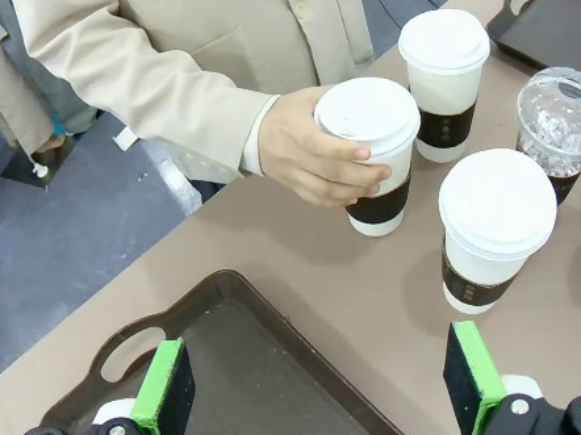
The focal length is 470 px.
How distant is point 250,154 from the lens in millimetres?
426

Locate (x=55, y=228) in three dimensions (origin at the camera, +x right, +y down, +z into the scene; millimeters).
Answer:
(-922, 43, 1712)

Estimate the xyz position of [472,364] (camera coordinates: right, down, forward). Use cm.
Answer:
(4.5, 3.6, 10.8)

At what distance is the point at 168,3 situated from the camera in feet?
1.44

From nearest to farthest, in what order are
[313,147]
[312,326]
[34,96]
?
[313,147] → [312,326] → [34,96]

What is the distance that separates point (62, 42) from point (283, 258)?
0.32 metres

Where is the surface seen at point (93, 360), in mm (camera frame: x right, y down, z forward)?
(-201, 149, 445)

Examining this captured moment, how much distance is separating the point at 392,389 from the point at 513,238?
7.53 inches

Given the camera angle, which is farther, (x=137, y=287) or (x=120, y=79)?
(x=137, y=287)

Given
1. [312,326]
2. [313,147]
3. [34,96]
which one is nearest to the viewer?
[313,147]

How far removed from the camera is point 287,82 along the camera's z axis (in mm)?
560

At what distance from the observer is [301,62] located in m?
0.55

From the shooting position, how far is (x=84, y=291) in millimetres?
1533

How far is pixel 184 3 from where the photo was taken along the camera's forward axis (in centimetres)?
44.3

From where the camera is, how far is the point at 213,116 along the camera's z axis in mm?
420

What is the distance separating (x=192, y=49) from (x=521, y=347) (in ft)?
1.49

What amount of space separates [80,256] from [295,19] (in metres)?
1.40

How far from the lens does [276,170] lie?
1.372 feet

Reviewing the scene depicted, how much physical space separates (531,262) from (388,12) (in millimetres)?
1815

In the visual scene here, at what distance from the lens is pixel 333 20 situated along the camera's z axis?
1.779 feet

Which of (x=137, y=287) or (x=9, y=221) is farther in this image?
(x=9, y=221)

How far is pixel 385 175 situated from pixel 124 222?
1443 mm

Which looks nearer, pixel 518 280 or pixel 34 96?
pixel 518 280
